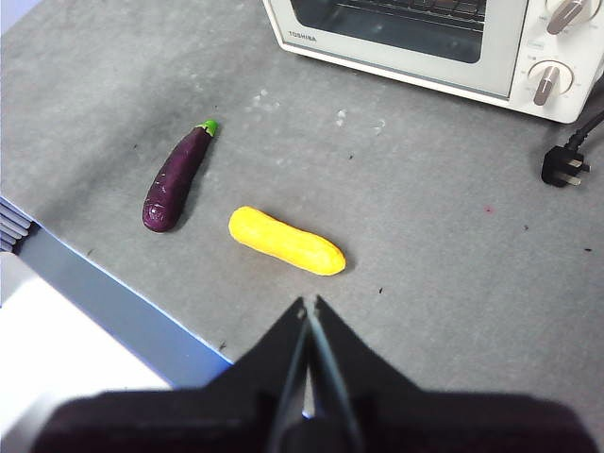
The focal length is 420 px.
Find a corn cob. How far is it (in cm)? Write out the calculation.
Position in the image: (286, 242)
Edge pixels: (229, 218), (345, 267)
Apparent size = √((345 − 229)² + (267 − 218)²) = 126 px
True size ≈ 13.0 cm
Distance = focal length × true size ÷ apparent size = 420 × 13.0 ÷ 126 = 43.3 cm
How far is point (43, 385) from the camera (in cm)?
42.9
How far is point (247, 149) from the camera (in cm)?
52.2
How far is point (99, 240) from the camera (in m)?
0.511
